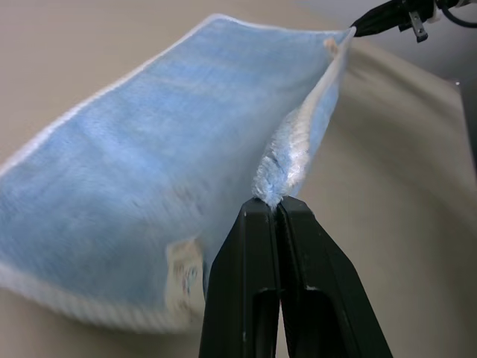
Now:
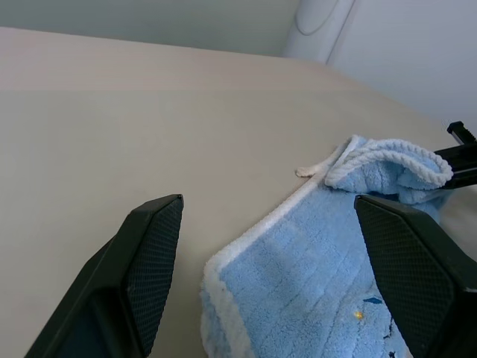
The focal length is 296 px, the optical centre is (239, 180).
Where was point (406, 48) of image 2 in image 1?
out of view
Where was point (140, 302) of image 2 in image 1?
on the gripper
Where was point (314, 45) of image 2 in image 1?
out of view
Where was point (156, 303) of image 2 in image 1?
on the gripper
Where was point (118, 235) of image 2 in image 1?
on the gripper
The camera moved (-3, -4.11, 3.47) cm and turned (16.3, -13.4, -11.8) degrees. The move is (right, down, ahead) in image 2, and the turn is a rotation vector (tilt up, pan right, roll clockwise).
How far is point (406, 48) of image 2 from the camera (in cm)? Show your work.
Match in image 1: out of view, so can't triangulate
Depth by eye: about 80.8 cm
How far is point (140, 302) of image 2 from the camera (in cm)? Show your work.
Match in image 1: it moves with the camera, so can't triangulate
Depth by eye: about 6.5 cm
